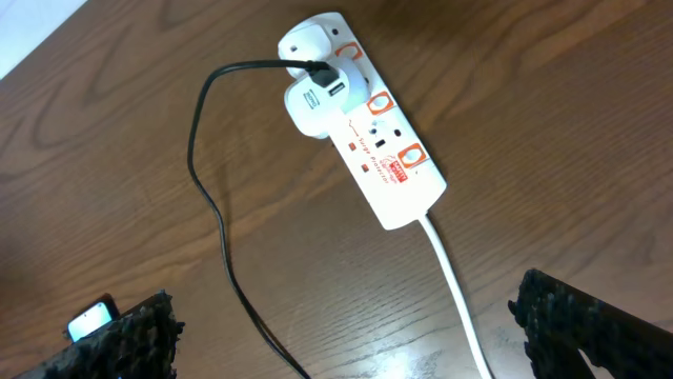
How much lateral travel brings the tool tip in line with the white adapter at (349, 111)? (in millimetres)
Right by 12 mm
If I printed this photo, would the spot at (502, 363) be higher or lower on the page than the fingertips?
Lower
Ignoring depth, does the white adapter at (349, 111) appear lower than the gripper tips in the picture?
No
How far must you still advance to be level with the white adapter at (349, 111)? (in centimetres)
20.8 cm
